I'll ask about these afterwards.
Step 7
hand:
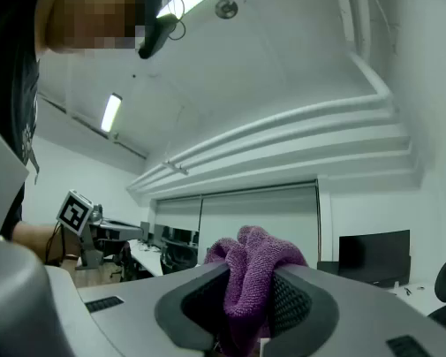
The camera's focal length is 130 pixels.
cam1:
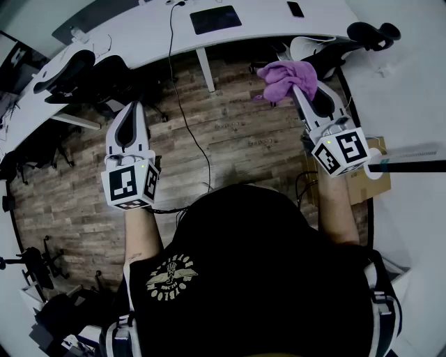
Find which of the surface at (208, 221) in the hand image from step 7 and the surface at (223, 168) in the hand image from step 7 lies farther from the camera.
surface at (208, 221) in the hand image from step 7
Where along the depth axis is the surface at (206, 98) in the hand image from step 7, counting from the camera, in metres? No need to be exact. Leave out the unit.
2.2
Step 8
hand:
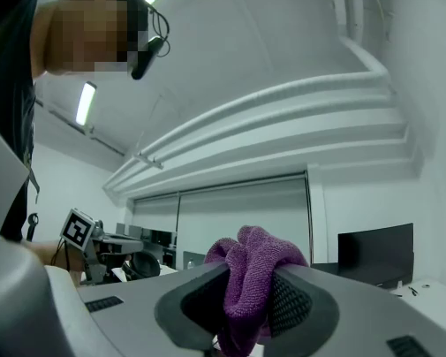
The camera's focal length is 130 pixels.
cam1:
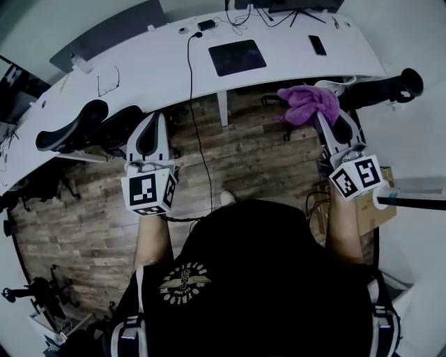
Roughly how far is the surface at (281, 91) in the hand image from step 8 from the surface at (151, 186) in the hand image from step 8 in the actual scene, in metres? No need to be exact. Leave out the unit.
2.3
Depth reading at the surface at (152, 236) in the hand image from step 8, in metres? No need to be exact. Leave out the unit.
2.2
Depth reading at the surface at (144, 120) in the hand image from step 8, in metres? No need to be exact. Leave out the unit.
2.7
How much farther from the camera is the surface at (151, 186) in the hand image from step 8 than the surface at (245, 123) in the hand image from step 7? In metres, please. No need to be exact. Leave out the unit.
0.4
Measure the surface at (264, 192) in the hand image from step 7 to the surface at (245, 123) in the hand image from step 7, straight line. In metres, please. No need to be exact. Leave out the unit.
1.0
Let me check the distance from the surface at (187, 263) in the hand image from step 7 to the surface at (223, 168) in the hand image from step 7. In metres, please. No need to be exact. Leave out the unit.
1.2
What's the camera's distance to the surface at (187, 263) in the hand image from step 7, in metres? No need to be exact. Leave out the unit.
0.7
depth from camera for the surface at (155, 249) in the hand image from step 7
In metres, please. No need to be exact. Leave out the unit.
2.0
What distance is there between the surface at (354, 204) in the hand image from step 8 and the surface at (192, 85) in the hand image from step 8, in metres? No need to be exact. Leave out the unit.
2.5
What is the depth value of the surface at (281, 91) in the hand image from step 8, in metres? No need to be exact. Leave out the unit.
0.7
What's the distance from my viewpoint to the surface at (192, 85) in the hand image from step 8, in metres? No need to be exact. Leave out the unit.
1.9
